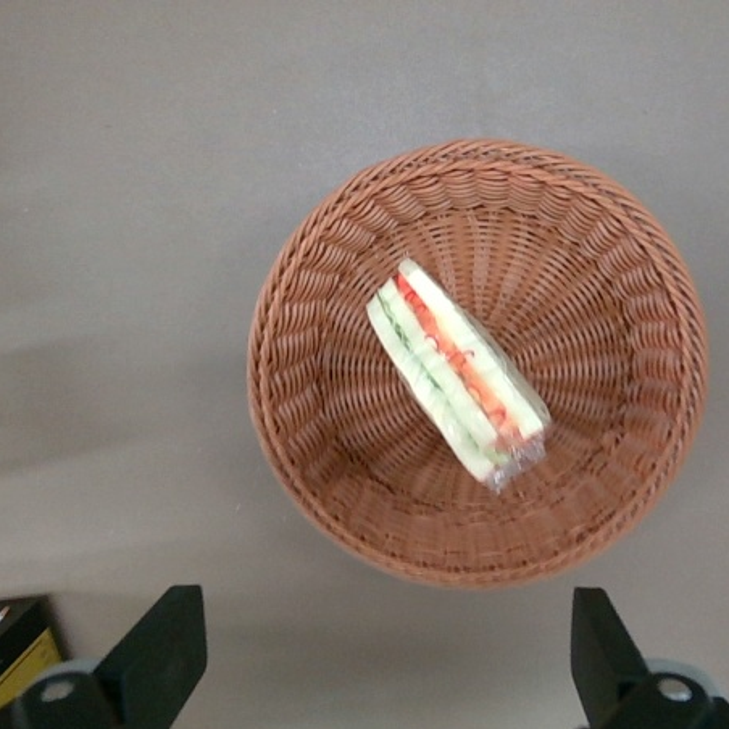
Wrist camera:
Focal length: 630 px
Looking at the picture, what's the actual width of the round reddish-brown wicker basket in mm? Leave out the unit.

291

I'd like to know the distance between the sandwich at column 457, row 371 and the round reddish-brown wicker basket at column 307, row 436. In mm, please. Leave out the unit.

134

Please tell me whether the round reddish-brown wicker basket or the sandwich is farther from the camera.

round reddish-brown wicker basket

